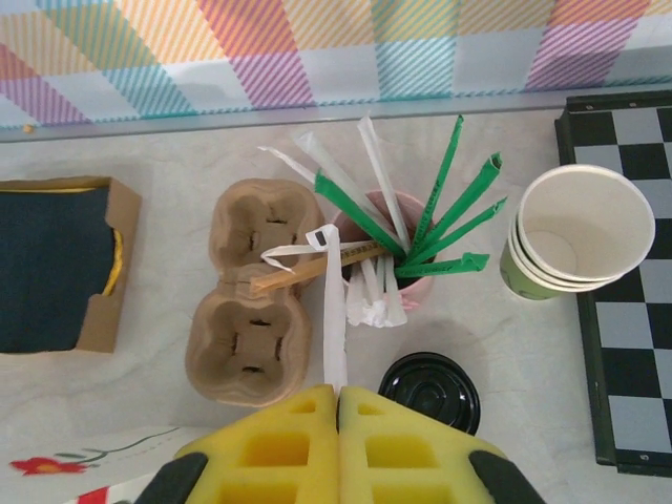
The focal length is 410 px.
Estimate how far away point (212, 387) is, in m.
0.363
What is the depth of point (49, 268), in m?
0.489
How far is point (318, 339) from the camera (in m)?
0.444
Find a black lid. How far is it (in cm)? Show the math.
Position in the image: (425, 382)
Endpoints: (392, 366), (479, 405)
Span in the image = √((479 − 392)² + (405 − 366)²) = 95 px
Physical span ≈ 8.1 cm
Depth = focal length × physical span ÷ span in the image = 410 × 8.1 ÷ 95 = 35.0 cm
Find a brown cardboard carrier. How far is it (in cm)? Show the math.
Position in the image: (248, 347)
Endpoints: (239, 404), (276, 179)
Span in the image = √((276 − 239)² + (404 − 179)²) = 228 px
Physical span ≈ 21.3 cm
Depth = focal length × physical span ÷ span in the image = 410 × 21.3 ÷ 228 = 38.3 cm
